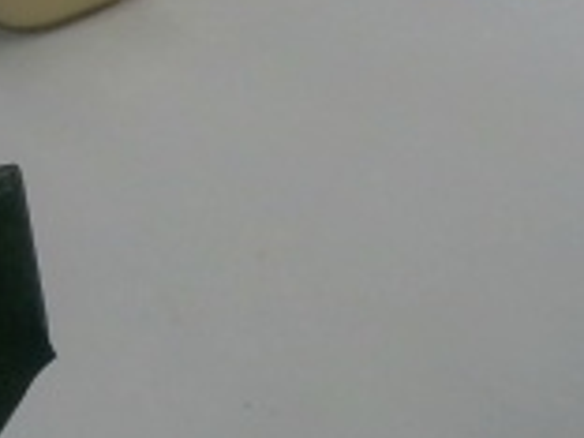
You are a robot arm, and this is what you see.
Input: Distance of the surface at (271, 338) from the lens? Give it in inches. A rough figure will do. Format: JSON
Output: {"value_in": 9}
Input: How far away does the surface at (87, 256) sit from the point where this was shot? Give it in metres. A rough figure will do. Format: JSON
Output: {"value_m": 0.27}
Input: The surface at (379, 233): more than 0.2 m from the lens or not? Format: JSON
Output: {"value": true}
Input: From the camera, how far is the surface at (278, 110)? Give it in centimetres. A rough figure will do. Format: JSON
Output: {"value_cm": 33}
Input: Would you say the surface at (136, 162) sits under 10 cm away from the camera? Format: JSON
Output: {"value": false}
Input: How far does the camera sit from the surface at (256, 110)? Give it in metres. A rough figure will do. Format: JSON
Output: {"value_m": 0.34}
